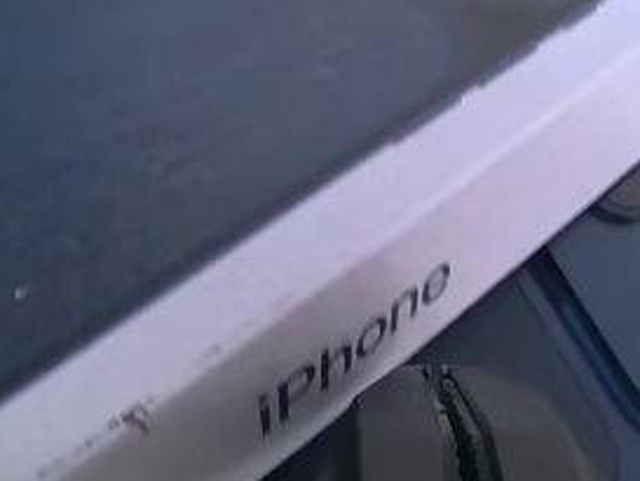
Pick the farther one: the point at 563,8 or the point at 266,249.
the point at 563,8
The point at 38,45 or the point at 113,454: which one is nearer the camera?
the point at 113,454
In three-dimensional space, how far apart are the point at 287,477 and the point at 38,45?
5.6cm
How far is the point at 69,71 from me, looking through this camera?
10.4cm
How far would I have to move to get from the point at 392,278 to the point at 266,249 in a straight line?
1.5cm
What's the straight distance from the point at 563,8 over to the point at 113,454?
7.4cm
